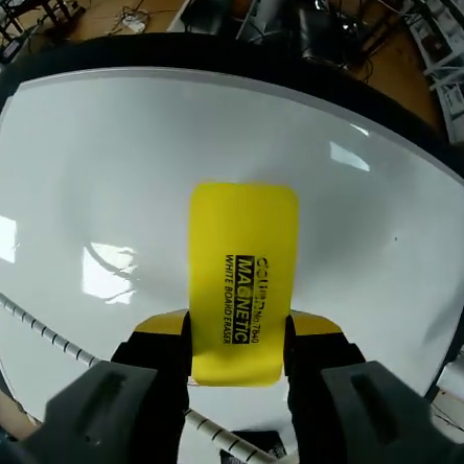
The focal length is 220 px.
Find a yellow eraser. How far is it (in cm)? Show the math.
Pixel: (244, 224)
Edge pixels: (189, 283), (292, 286)
Apparent size = √((292 − 189)² + (286 − 283)²) = 103 px
Actual size ≈ 4.6 cm
Distance = focal length × actual size / apparent size = 220 × 4.6 / 103 = 9.8 cm
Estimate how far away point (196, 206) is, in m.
0.094
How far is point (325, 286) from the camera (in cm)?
20.1
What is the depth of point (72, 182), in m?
0.171
